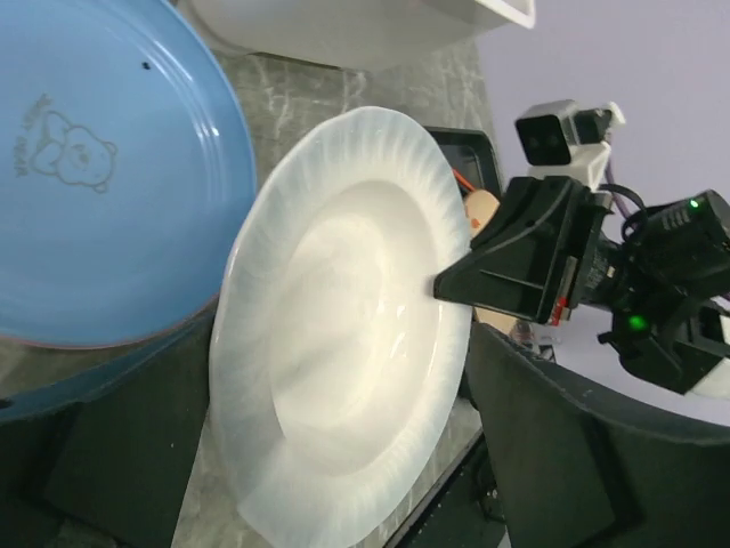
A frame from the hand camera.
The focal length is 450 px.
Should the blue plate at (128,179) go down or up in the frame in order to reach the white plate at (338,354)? down
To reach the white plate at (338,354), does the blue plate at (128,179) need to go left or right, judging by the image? right
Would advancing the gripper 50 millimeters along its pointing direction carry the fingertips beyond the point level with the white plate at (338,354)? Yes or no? Yes
